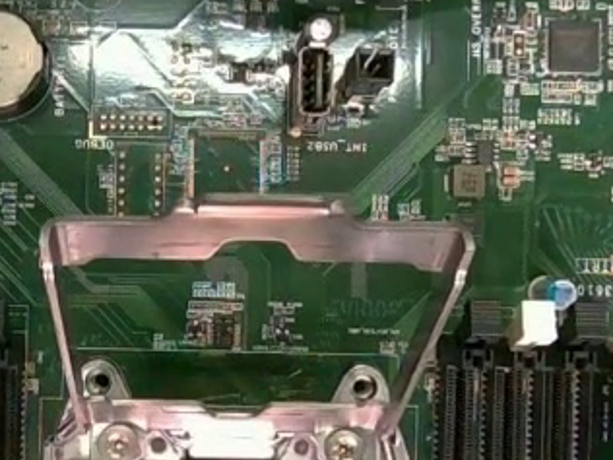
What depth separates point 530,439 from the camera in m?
0.16

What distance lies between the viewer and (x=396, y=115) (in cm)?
17.2

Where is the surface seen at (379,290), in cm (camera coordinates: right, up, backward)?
(1.5, -1.3, -16.7)

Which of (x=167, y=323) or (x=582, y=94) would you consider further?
(x=582, y=94)

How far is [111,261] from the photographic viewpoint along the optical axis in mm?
161

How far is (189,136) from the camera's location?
16.5 centimetres

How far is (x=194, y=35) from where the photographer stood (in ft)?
0.55

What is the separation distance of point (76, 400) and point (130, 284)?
0.088 ft

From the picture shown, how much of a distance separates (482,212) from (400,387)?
4.1 cm

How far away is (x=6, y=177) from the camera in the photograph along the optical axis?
15.8cm

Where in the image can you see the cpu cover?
(158, 228)

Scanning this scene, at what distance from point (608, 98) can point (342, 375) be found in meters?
0.08

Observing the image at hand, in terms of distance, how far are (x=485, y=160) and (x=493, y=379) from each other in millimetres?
46

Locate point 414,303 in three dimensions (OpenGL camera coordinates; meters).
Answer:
(0.022, -0.016, -0.168)

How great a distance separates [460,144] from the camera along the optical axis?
174 millimetres

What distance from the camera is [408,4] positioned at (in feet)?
0.58
